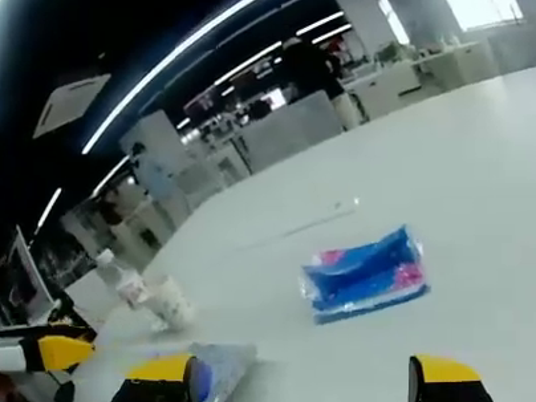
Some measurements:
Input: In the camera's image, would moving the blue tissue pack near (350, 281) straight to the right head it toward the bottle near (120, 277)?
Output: No.
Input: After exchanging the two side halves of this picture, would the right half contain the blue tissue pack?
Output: No.
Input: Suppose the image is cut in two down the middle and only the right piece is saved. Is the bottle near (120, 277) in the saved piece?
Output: No.
